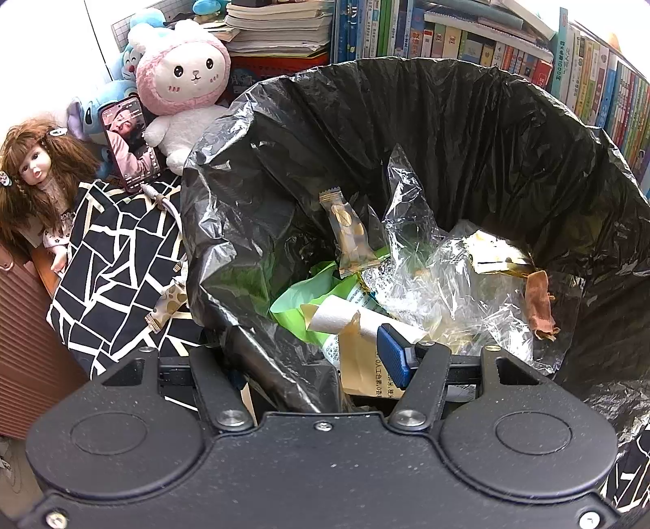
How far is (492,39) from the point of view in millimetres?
295

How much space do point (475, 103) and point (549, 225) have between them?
110mm

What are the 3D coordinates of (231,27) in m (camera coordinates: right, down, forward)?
(-0.161, -0.411, 0.409)

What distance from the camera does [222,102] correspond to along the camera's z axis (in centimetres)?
50.2

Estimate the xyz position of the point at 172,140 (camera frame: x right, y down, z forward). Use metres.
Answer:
(-0.245, -0.190, 0.427)

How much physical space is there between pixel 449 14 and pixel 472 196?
30.9cm

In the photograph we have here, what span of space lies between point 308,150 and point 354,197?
0.215 feet

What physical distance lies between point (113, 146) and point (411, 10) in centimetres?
51.9

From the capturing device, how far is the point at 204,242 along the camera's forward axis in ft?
0.340

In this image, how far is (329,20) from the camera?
1.194ft

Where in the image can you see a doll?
[37,179]

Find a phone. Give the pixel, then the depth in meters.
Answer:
[130,143], 0.407 meters

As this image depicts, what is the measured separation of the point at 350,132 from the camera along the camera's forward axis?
0.225 m

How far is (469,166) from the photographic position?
22.2 centimetres

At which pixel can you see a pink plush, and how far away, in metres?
[191,81], 0.375 metres

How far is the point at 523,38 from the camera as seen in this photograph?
0.892ft

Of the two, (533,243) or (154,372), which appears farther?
(533,243)

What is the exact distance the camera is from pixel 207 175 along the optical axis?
129 millimetres

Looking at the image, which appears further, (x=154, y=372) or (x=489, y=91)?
(x=489, y=91)

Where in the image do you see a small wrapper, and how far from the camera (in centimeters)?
(167, 305), 32.1 centimeters

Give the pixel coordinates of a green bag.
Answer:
[301,297]

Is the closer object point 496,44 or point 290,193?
point 290,193

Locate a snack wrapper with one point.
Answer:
[349, 236]
